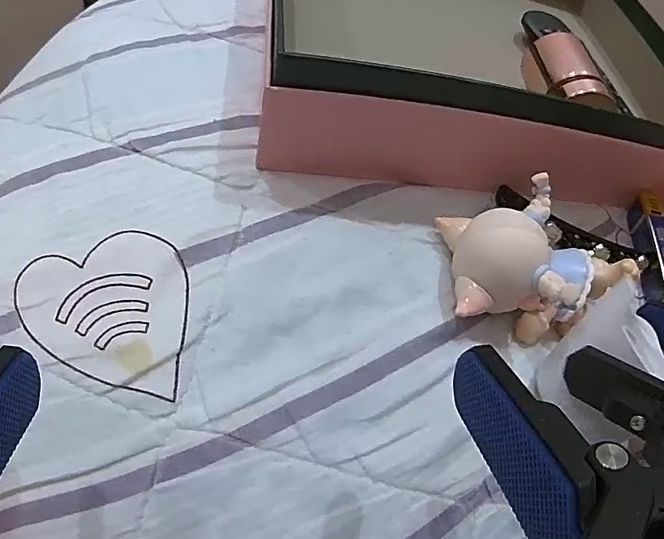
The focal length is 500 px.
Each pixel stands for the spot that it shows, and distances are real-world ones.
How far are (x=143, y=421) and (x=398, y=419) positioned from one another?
0.08m

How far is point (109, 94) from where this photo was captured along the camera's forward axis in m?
0.21

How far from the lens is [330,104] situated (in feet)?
0.60

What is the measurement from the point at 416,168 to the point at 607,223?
0.385 ft

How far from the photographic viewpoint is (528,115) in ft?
0.63

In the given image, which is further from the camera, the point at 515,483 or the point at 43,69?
the point at 43,69

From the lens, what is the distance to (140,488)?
0.14 metres

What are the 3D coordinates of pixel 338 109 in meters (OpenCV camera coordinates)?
(0.004, -0.061, 0.185)

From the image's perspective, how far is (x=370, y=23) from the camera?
27.9cm

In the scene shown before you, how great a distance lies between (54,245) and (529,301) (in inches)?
7.05

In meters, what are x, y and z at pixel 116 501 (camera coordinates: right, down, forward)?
(-0.062, 0.073, 0.131)

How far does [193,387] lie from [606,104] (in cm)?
23.2

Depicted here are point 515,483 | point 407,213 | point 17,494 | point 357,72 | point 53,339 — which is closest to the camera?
point 515,483

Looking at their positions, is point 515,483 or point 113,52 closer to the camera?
point 515,483

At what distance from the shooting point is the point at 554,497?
7.5 cm

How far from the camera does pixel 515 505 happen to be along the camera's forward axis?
3.43 inches

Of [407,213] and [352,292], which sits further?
[407,213]

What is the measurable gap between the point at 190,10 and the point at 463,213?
0.19m

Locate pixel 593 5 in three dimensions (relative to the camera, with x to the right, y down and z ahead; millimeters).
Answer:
(237, -212, 345)

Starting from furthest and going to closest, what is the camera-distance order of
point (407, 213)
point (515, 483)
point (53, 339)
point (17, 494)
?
point (407, 213) → point (53, 339) → point (17, 494) → point (515, 483)

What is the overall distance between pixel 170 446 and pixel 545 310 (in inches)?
5.66

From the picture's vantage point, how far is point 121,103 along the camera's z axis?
0.21m

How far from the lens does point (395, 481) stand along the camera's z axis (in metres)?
0.15
